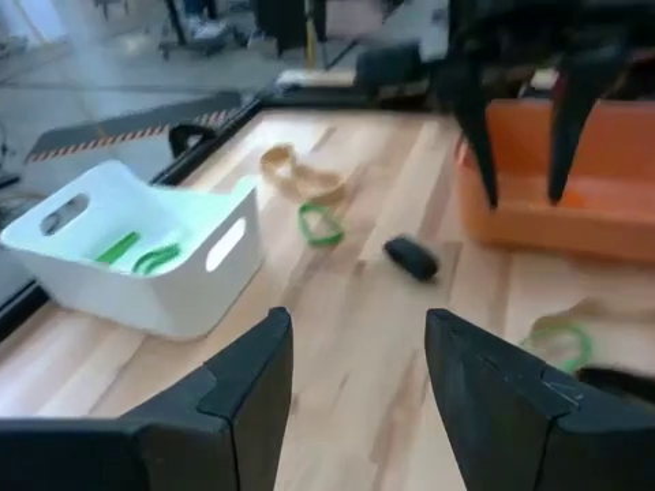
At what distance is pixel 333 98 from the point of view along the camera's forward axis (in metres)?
0.687

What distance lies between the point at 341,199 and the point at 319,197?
2.5 cm

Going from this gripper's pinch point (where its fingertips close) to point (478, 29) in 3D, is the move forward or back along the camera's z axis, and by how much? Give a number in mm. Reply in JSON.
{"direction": "forward", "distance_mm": 127}

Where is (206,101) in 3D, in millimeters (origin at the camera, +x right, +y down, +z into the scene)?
(-876, -1045, 3198)

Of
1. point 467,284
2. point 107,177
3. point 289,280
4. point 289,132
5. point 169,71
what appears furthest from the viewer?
point 169,71

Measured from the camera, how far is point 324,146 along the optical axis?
0.593 meters

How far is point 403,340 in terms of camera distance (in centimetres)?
33.1

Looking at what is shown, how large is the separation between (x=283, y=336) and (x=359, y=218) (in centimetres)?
37.6

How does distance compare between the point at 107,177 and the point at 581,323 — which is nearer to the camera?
the point at 581,323

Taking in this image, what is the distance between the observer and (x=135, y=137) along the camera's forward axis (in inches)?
113.85

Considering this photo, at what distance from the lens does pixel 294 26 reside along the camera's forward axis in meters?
3.443

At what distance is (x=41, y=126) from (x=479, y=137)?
382.6 centimetres

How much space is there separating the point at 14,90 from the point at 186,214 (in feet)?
15.370

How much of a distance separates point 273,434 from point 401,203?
406 millimetres

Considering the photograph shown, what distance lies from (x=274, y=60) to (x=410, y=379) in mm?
3857

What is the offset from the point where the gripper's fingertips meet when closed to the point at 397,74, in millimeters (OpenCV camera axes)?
(32, -118, 145)

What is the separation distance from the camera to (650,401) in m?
0.256

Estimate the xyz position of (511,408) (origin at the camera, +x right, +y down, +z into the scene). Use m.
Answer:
(0.028, 0.025, 0.068)

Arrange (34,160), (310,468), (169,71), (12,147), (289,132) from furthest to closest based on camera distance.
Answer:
(169,71) > (12,147) > (34,160) > (289,132) > (310,468)

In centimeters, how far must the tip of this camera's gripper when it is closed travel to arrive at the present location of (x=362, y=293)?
26.7

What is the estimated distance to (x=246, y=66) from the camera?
3711 mm

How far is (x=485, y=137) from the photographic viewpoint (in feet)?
0.847

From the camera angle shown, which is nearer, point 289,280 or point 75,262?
point 75,262

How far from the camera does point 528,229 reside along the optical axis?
36.9 centimetres

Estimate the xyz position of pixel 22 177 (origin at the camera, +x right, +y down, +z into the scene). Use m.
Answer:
(-1.841, -0.408, 2.622)

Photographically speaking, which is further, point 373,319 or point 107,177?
point 107,177

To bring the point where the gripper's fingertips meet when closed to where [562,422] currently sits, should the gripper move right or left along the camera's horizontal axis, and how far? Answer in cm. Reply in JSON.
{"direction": "right", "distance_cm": 2.2}
